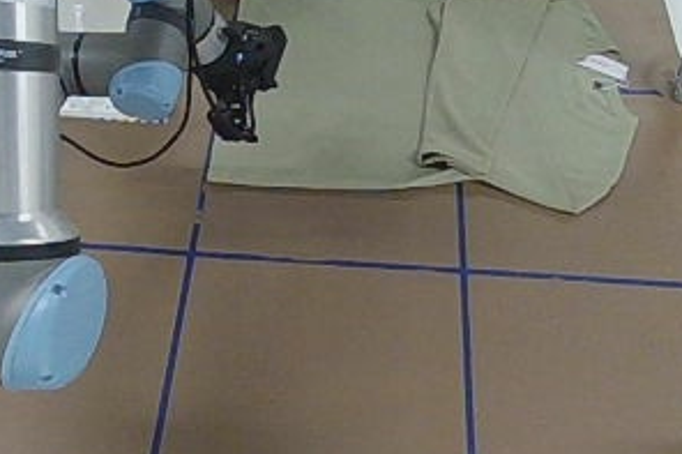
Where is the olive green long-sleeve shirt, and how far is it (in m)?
(519, 88), 1.453 m
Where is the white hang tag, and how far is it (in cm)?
(595, 61), 148.8 cm
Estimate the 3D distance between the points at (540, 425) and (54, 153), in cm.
70.7
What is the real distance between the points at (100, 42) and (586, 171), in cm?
77.3
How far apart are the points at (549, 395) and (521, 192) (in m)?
0.347
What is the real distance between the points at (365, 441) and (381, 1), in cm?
88.6
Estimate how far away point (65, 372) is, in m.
0.711
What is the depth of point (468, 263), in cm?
124.6
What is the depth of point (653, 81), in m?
1.459
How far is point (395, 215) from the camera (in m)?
1.297
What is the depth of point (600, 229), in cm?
128.5
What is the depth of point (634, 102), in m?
1.442
